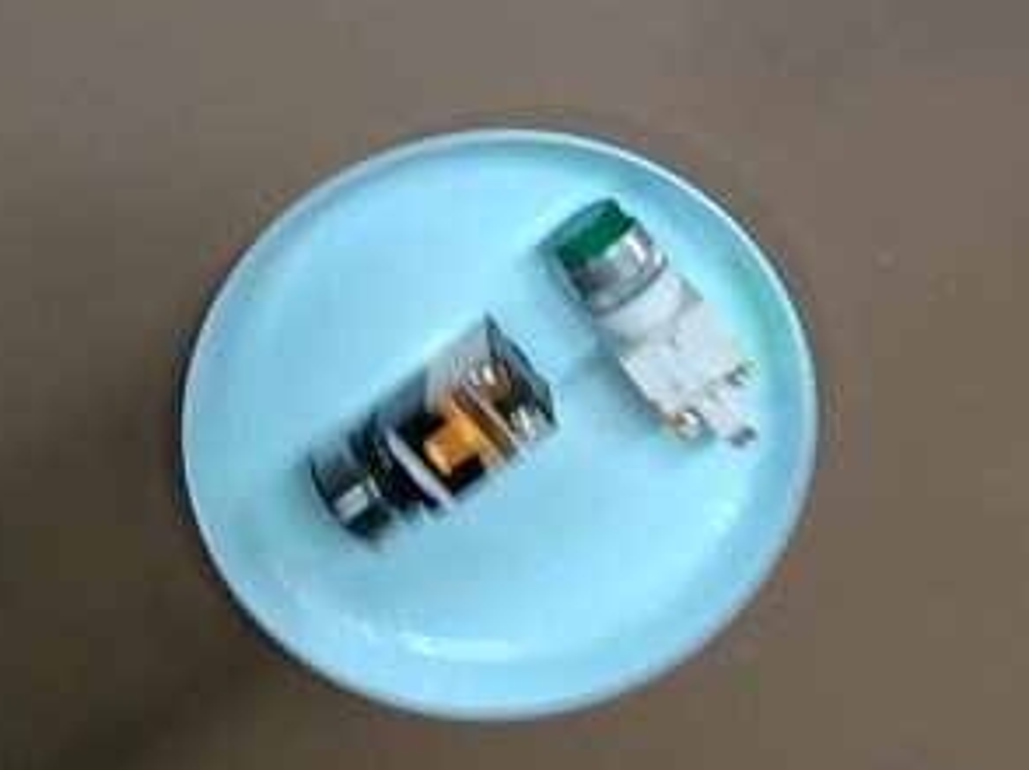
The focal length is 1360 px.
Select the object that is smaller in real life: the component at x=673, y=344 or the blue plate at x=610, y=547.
the component
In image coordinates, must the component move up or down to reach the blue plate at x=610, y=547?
down
